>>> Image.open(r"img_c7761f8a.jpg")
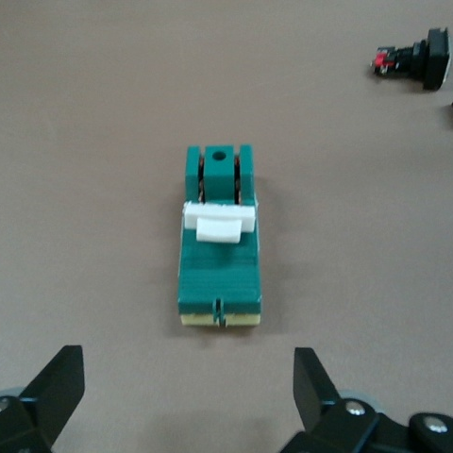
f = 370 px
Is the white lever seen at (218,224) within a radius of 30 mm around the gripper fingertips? no
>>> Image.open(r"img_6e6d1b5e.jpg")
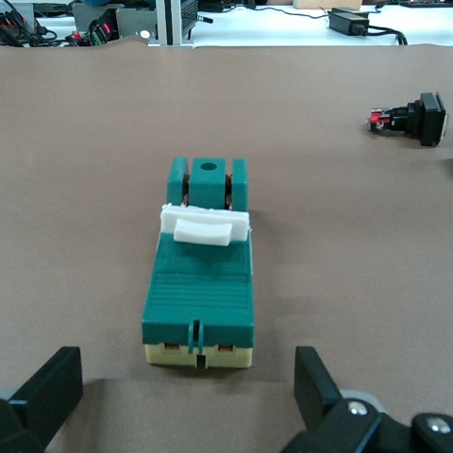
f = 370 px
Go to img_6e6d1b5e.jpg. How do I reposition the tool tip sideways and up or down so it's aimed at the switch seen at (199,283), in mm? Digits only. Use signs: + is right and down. [5, -41]
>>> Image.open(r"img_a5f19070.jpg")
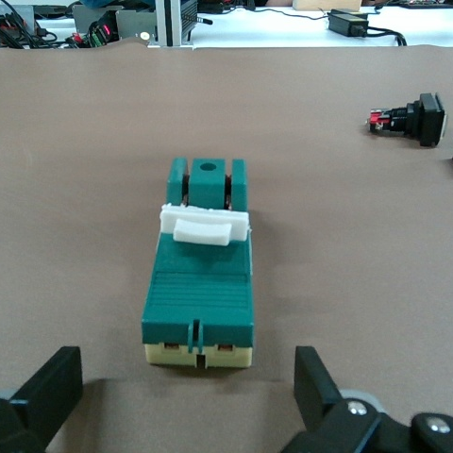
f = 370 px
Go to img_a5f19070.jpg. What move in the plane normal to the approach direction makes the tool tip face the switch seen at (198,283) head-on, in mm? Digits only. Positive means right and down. [5, -41]
